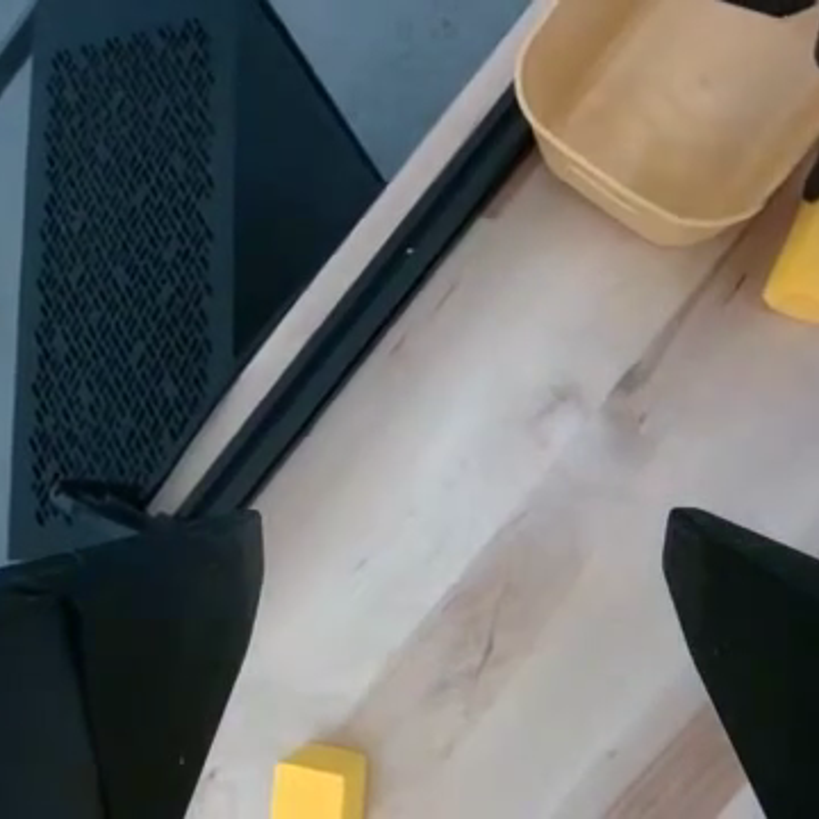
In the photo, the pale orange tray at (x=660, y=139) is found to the right of the gripper.
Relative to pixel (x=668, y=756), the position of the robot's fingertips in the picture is higher.
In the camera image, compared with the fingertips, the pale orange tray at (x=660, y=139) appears higher.
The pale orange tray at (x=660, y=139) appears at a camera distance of 0.312 metres.
